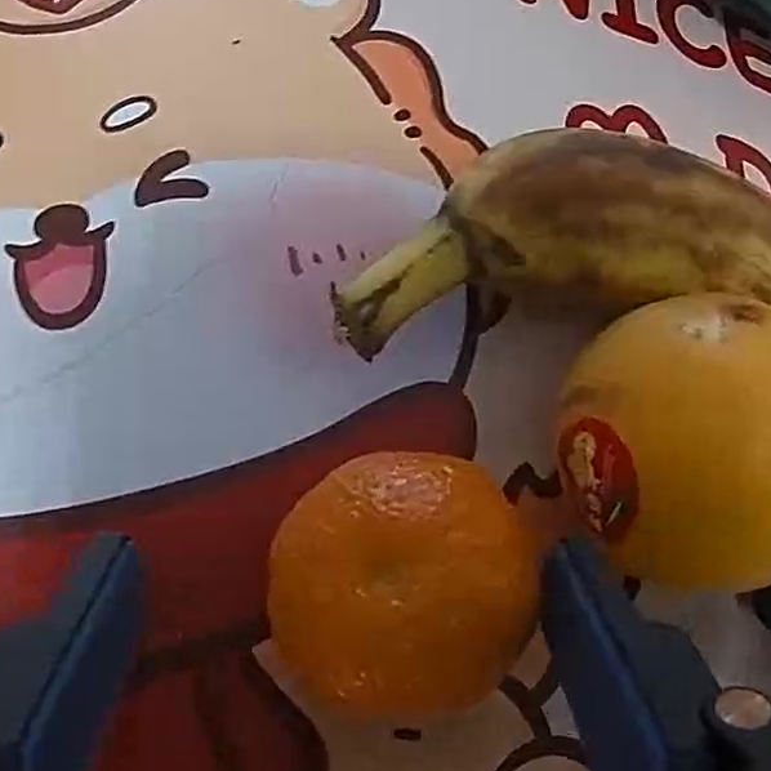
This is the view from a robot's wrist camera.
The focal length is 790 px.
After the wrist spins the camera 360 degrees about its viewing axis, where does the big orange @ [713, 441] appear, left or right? right
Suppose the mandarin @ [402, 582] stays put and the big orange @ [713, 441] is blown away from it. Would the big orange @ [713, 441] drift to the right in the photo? yes
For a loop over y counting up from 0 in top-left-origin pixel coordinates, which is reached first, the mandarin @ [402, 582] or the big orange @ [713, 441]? the big orange
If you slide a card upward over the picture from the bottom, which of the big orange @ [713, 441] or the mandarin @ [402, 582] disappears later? the big orange
